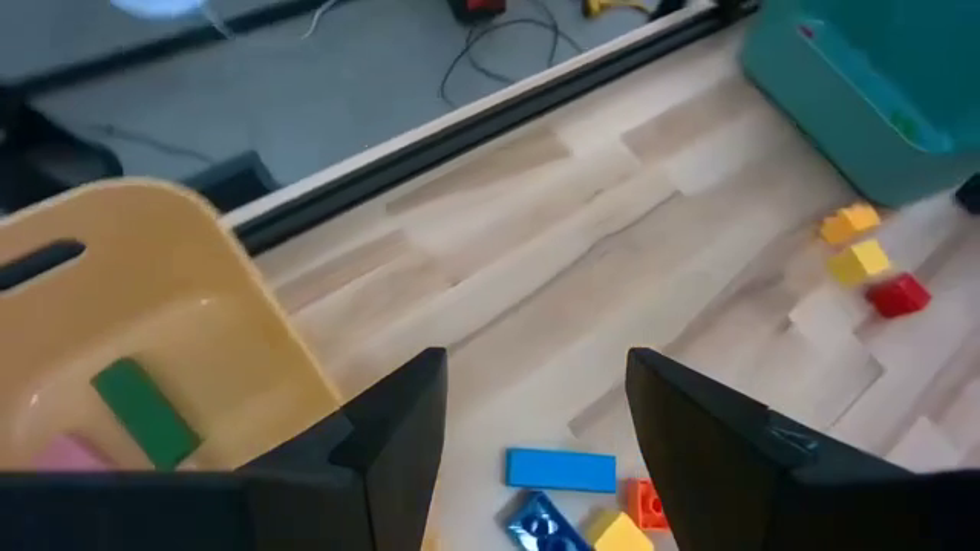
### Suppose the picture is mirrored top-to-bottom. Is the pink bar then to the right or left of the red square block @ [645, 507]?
left

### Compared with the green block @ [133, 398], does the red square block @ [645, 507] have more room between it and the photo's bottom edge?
no

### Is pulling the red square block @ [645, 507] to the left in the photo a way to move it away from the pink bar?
no

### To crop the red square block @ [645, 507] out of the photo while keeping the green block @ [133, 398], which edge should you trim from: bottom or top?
bottom

